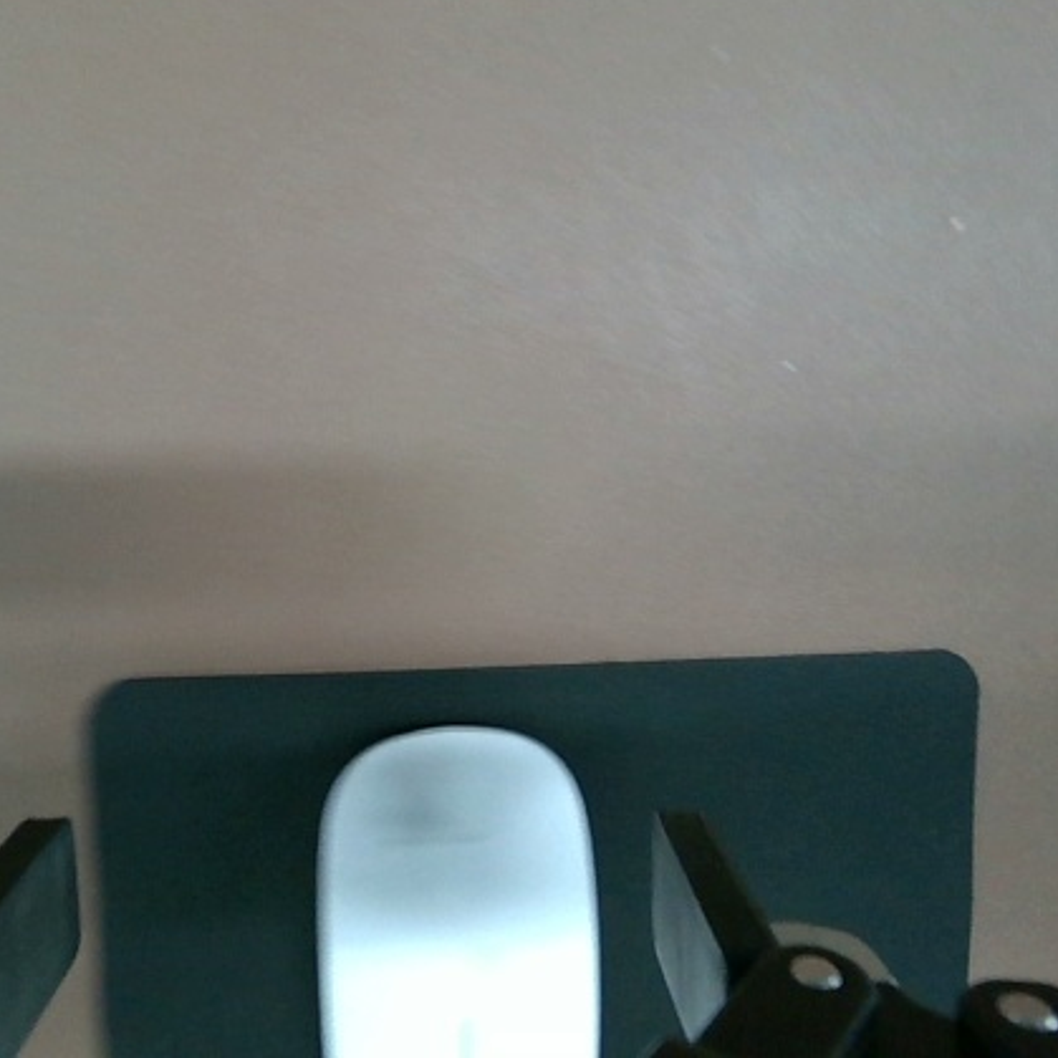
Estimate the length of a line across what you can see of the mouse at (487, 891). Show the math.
Physical span ≈ 6.1 cm
Opposite edges: (316, 891), (594, 891)
Span in the image = 594 - 316 = 278 px
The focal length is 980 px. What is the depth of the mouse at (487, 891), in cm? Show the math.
Depth = focal length × physical span / span in the image = 980 × 6.1 / 278 = 21.5 cm
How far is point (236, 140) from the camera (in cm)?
20.8
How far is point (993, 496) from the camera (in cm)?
22.6
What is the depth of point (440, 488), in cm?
21.8
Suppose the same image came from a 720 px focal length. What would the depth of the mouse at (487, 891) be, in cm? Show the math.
Depth = focal length × physical span / span in the image = 720 × 6.1 / 278 = 15.8 cm
